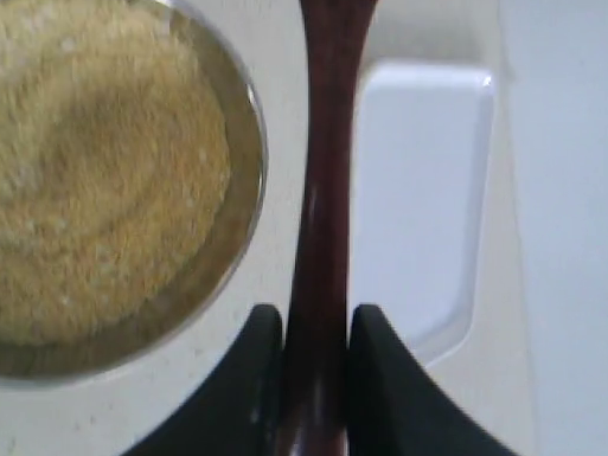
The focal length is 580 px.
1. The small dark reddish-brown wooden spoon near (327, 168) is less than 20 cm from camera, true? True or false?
True.
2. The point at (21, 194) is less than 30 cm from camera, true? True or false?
True.
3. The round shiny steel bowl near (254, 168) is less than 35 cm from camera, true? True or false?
True.
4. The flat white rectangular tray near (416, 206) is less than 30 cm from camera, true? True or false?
False.
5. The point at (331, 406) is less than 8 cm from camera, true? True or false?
False.
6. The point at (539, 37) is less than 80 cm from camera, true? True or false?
True.
